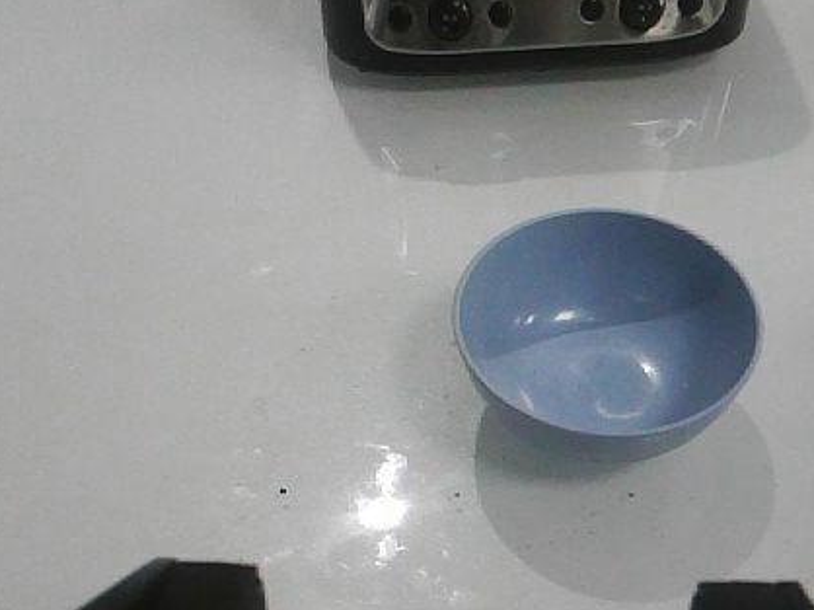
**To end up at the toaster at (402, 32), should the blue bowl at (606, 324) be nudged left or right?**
Left

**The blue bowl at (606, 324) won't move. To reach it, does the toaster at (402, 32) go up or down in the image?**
Down

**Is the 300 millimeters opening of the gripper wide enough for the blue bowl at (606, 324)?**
Yep

